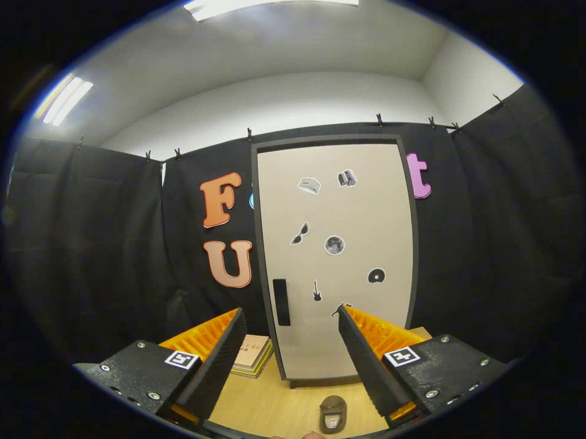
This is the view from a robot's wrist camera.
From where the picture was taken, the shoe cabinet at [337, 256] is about 427 millimetres away.
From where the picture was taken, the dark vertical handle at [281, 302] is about 431 millimetres away.
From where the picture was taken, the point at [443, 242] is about 934 millimetres away.
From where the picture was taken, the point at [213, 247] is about 1052 millimetres away.
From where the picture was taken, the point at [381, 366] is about 61 millimetres away.
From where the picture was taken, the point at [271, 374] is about 562 millimetres away.
